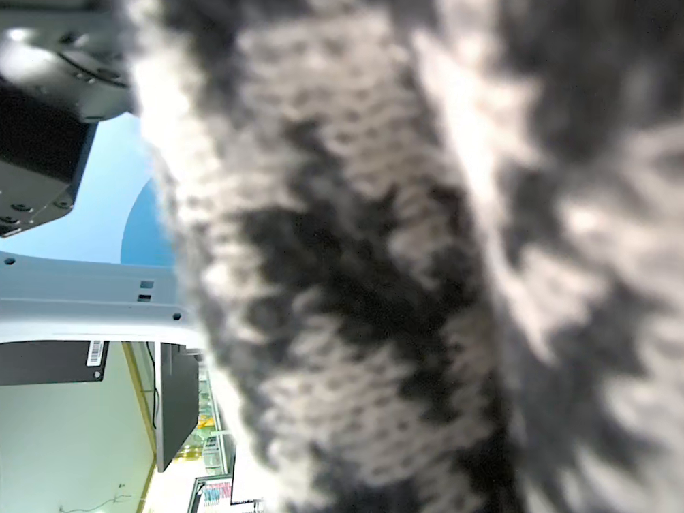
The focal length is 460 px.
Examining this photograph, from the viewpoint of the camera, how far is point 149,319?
372mm

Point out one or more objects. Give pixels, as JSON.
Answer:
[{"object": "scarf", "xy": [584, 270]}]

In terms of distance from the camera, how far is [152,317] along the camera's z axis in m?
0.373

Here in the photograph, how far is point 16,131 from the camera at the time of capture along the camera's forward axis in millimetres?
192

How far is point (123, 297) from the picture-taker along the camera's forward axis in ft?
1.222

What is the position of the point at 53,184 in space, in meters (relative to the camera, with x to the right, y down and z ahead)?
(-0.105, -0.026, 0.208)

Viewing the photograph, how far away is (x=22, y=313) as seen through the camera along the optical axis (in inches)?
13.90

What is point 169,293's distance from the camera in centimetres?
38.3

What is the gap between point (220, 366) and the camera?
0.075m

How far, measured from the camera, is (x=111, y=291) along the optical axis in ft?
1.220
